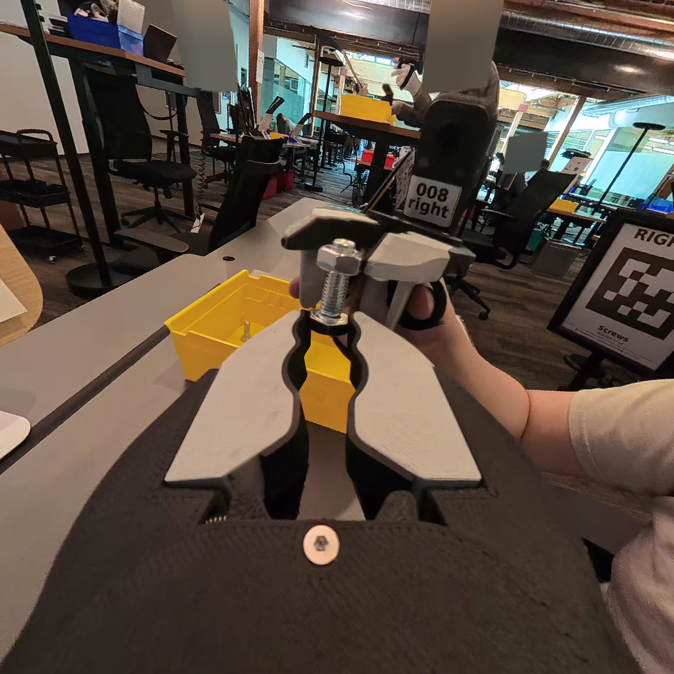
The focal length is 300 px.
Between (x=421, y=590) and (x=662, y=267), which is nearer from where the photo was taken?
(x=421, y=590)

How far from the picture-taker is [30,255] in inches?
77.19

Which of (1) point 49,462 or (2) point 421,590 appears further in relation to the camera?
(1) point 49,462

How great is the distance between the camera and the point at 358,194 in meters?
4.307

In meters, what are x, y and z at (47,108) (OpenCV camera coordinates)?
(-3.812, -3.015, 3.840)

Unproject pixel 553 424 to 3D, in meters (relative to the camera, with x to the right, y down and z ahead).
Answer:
(0.246, 0.098, 0.350)

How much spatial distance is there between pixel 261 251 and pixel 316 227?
3.050ft

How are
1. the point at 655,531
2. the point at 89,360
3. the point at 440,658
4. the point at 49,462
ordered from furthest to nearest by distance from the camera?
the point at 89,360 → the point at 49,462 → the point at 655,531 → the point at 440,658

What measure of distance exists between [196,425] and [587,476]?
42.4cm

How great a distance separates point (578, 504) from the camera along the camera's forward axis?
530 millimetres

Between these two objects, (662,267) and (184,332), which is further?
(662,267)

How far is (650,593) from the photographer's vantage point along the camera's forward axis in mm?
268

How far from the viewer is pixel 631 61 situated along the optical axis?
4.514 meters

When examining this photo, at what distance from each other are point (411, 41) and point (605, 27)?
255.9 centimetres

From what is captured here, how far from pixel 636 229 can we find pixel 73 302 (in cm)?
234.1

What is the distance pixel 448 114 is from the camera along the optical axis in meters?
0.195

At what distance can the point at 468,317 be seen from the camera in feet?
8.062

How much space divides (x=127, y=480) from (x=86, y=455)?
0.363 metres

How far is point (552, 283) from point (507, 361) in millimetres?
2327

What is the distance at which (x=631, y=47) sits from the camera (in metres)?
4.211

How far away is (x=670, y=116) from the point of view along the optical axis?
15.973ft

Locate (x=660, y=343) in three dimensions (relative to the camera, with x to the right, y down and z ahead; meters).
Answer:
(0.685, 0.010, 0.656)

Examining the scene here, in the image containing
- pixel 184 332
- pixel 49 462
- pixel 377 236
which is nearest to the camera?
pixel 377 236
